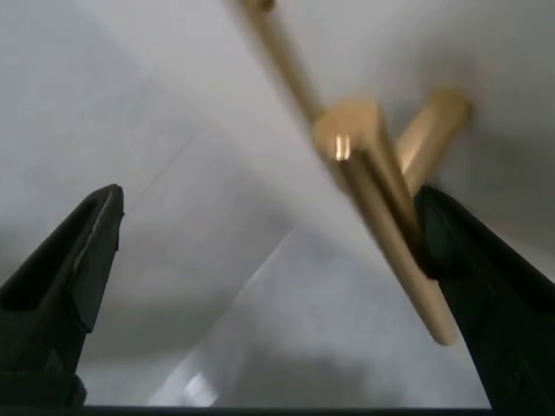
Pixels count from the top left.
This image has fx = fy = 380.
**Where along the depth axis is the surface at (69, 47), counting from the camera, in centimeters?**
Roughly 42.5 centimeters.

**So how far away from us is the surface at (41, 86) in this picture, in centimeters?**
Roughly 42.6 centimeters.

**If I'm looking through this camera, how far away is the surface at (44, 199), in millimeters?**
It's roughly 497 millimeters from the lens.

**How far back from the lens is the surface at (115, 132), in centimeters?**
The surface at (115, 132) sits about 51.0 centimeters away.

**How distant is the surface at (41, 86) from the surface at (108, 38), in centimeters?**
I'd say 9.8 centimeters.

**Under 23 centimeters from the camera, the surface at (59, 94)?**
No

